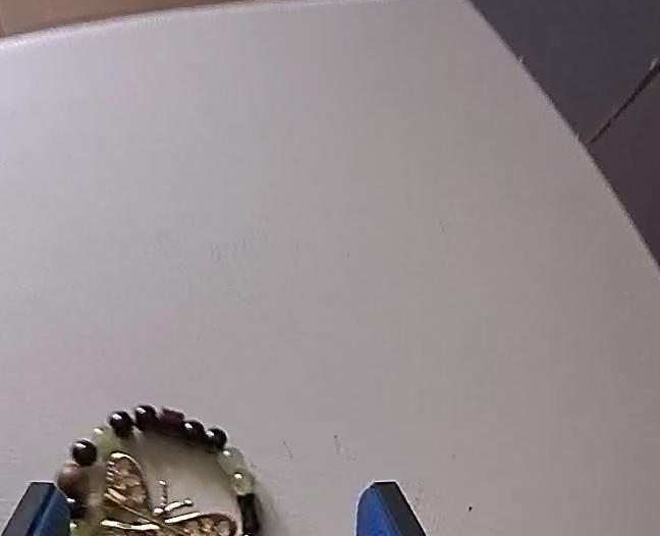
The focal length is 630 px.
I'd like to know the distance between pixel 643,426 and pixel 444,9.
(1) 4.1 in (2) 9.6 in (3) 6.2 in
(2) 9.6 in
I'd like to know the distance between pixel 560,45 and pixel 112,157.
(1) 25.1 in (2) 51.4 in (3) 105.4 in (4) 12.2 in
(1) 25.1 in
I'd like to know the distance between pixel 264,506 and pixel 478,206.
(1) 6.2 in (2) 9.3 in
(1) 6.2 in
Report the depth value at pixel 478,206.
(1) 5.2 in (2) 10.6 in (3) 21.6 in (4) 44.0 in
(2) 10.6 in
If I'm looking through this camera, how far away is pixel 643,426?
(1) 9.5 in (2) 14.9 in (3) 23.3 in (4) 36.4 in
(1) 9.5 in
